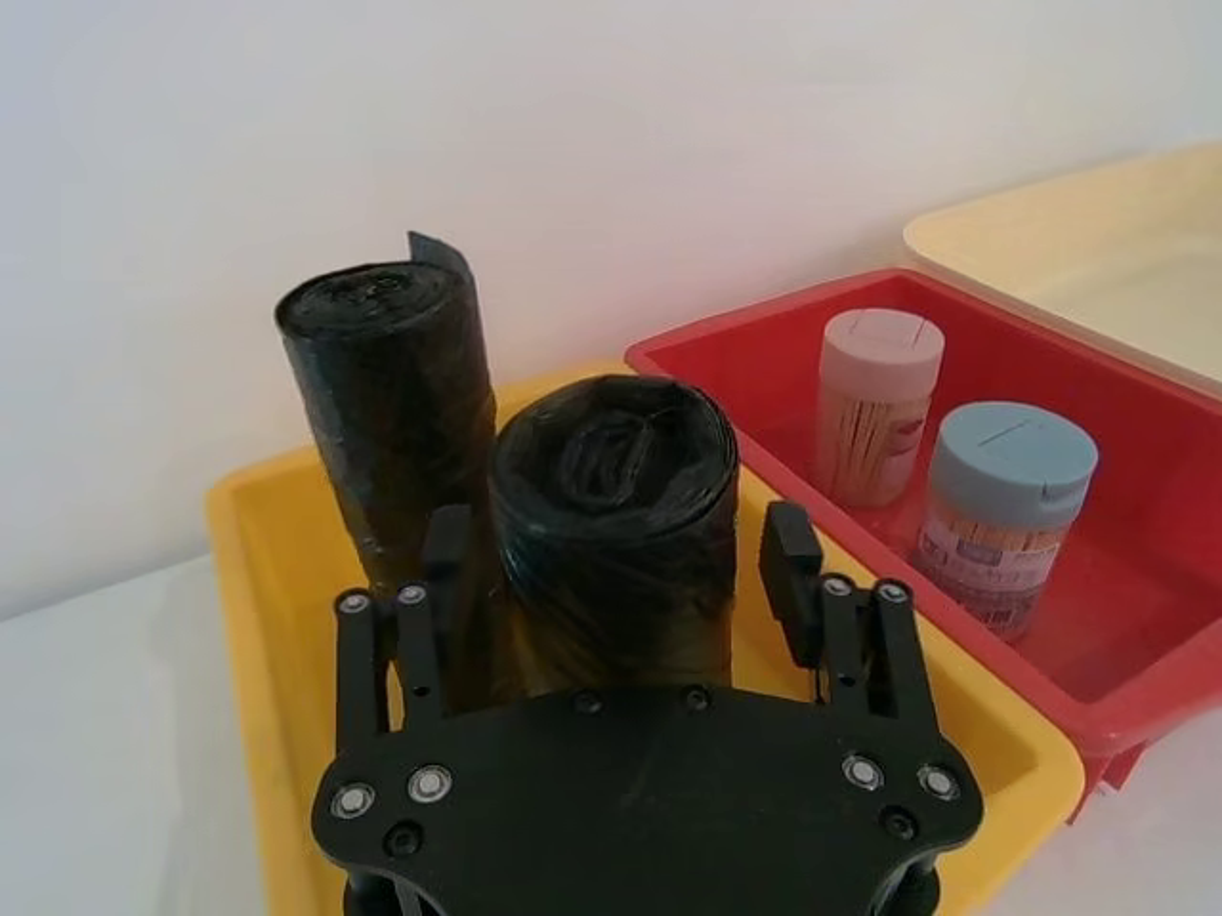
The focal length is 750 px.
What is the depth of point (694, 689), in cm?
12.6
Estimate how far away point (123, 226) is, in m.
0.288
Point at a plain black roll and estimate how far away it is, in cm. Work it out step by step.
Position in the image: (382, 409)
Edge pixels: (321, 455), (494, 399)
Size in the image = sqrt((494 - 321)^2 + (455 - 399)^2) = 182 px
True size: about 4.9 cm
Depth = focal length * true size / size in the image = 750 * 4.9 / 182 = 20.2 cm
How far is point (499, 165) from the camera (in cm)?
34.7
